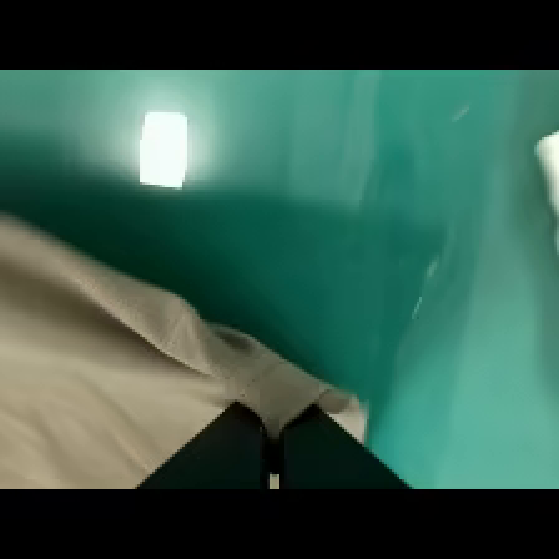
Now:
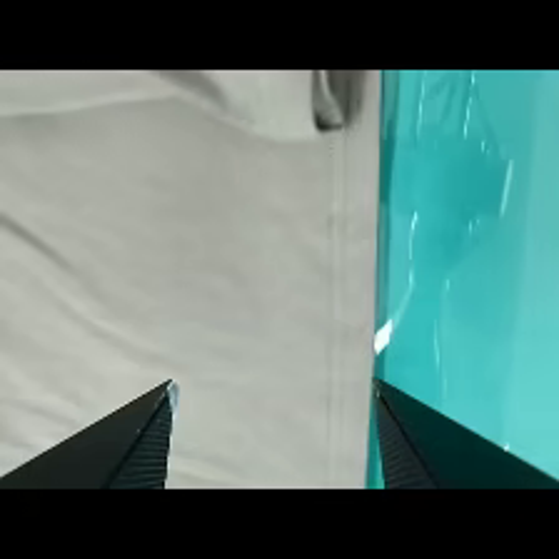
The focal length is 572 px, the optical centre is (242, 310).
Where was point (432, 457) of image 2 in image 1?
on the gripper
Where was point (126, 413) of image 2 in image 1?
on the gripper
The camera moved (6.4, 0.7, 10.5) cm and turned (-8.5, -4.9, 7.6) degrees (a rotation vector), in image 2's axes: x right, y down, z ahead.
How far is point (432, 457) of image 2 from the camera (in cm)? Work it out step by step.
In image 1: it moves with the camera, so can't triangulate
Depth ≈ 12.4 cm
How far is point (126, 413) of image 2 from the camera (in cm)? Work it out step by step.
In image 1: it moves with the camera, so can't triangulate
Depth ≈ 14.2 cm
